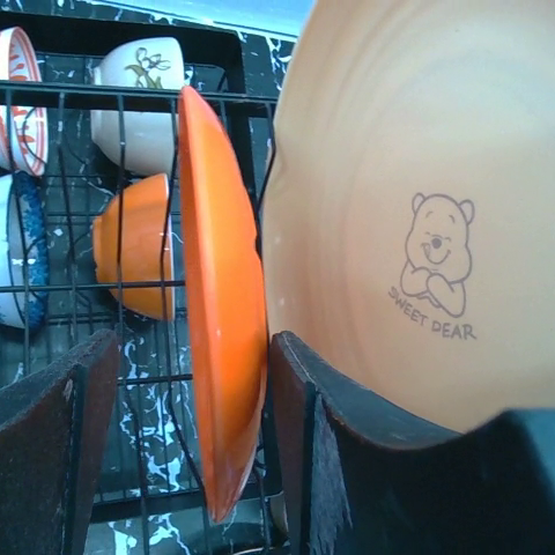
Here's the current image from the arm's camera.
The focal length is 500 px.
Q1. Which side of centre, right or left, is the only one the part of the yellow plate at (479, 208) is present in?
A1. right

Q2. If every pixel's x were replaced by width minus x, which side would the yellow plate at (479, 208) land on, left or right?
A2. left

